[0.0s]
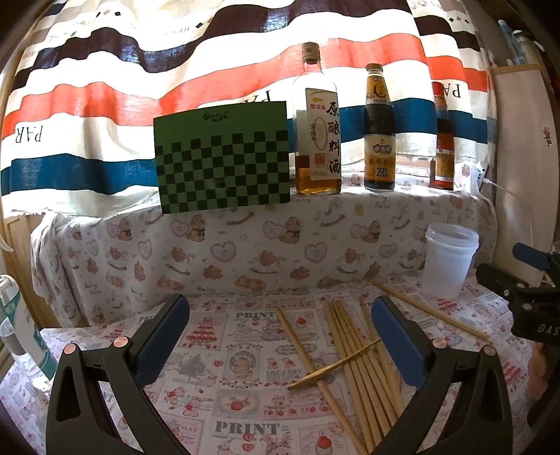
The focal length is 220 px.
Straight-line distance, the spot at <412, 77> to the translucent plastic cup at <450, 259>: thirty-one centimetres.
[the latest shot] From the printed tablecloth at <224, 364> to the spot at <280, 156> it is twenty-five centimetres.
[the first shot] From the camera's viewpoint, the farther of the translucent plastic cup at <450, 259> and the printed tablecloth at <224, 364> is the translucent plastic cup.
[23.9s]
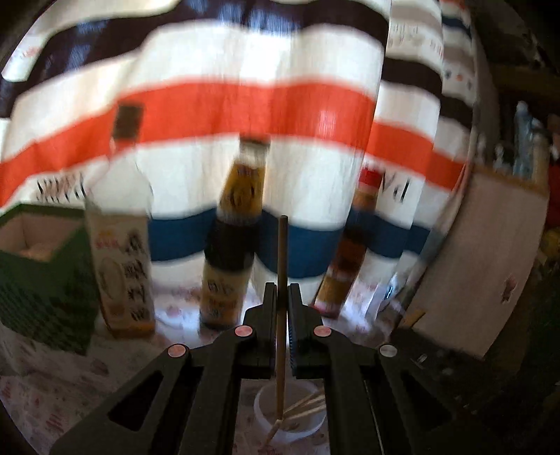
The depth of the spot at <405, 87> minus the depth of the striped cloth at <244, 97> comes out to four centimetres.
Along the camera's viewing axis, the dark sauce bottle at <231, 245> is twenty-two centimetres out.
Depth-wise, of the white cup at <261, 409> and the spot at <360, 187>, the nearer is the white cup at <261, 409>.
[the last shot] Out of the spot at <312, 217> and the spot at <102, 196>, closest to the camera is the spot at <102, 196>.
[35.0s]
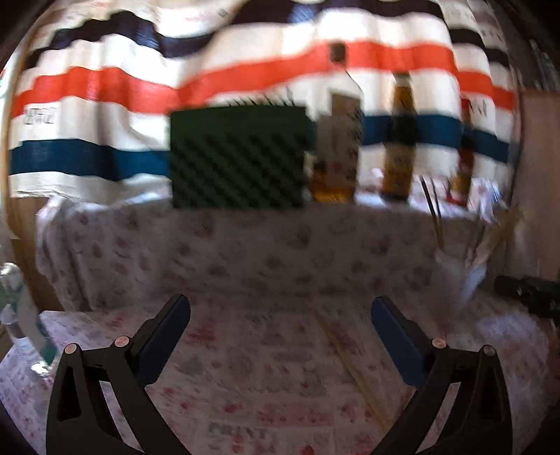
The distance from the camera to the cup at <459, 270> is twenty-two centimetres.
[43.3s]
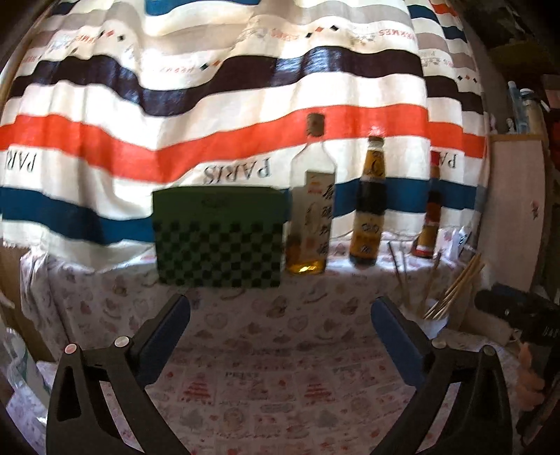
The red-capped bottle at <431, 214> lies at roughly forty centimetres from the camera.
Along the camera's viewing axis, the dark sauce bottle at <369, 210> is thirty-six centimetres out.
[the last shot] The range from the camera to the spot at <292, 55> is thirty centimetres.
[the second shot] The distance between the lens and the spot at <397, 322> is thirty-eight centimetres.
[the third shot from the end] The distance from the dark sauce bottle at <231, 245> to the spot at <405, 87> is thirty-four centimetres.
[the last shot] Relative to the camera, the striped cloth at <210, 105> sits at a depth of twenty-eight centimetres.
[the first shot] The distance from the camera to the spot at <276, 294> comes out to thirty-three centimetres.
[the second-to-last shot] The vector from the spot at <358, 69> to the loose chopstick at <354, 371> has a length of forty-three centimetres.
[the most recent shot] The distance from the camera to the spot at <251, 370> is thirty centimetres.
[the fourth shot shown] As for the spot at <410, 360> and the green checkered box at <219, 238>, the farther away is the green checkered box at <219, 238>.
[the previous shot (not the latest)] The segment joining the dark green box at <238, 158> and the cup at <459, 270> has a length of thirty-three centimetres.
